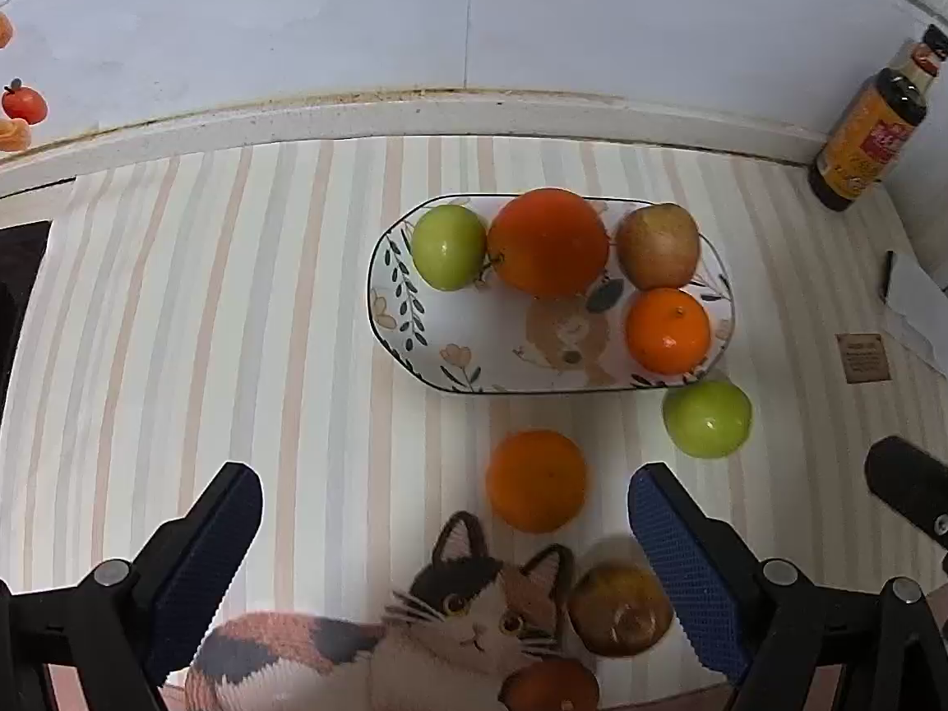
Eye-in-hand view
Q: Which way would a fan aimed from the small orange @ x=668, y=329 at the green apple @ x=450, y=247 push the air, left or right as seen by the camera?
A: left
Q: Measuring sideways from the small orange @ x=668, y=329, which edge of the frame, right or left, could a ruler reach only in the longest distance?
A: left
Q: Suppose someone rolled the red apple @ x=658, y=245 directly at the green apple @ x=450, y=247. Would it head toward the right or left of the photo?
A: left
